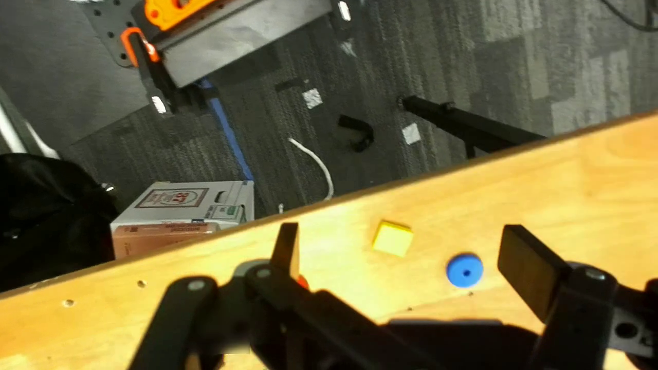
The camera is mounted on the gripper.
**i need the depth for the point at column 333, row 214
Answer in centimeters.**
37.1 centimeters

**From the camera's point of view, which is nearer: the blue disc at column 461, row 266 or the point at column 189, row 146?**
The blue disc at column 461, row 266

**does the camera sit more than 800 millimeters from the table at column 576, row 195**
No

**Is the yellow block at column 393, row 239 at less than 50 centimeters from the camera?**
Yes

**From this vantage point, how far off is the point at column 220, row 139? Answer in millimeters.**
1237 millimeters

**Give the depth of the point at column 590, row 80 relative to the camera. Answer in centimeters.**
122.0 centimeters

